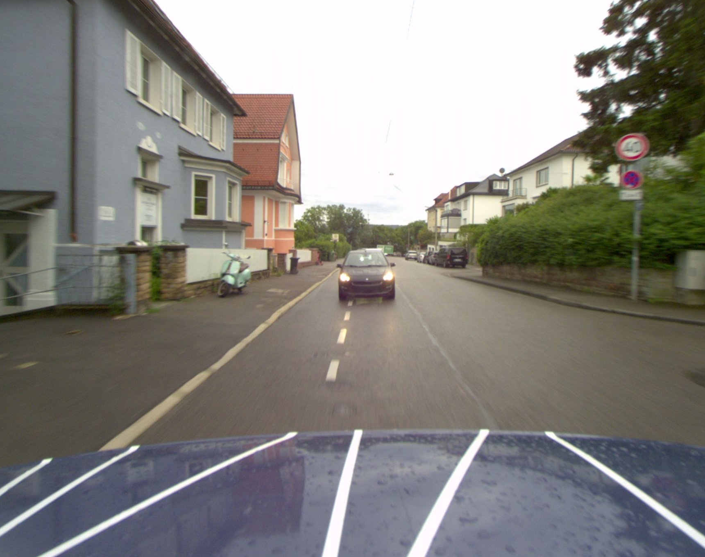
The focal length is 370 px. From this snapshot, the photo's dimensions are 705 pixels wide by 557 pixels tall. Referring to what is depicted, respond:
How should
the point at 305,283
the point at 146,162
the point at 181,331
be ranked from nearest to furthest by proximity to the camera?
the point at 181,331 → the point at 146,162 → the point at 305,283

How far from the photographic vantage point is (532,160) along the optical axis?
1678 inches

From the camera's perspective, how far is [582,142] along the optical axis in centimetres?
1265

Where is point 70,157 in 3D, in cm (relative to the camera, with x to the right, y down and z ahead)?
(-638, -275, 835)

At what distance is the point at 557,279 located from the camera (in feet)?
39.3

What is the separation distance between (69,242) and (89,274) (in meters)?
0.82

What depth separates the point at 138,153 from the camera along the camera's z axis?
9.95 meters

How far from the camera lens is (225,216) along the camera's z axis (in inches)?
550

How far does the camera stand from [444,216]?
69998mm

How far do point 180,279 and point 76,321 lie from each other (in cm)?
221

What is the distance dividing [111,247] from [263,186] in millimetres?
14206

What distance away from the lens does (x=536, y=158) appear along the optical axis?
139ft

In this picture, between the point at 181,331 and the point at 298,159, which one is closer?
the point at 181,331

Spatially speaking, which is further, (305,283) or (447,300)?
(305,283)

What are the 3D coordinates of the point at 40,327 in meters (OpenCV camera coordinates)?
(-5.74, 0.87, 7.09)

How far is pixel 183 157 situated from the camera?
40.3ft

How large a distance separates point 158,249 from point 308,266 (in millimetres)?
17747

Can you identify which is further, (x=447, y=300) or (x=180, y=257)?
(x=447, y=300)

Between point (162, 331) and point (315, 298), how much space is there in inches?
238

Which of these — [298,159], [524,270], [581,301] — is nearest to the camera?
[581,301]

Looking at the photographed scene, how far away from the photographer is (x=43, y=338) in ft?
20.2

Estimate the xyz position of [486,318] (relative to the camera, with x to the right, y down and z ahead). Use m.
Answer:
(2.97, 0.86, 8.33)

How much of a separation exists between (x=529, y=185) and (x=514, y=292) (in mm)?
32351
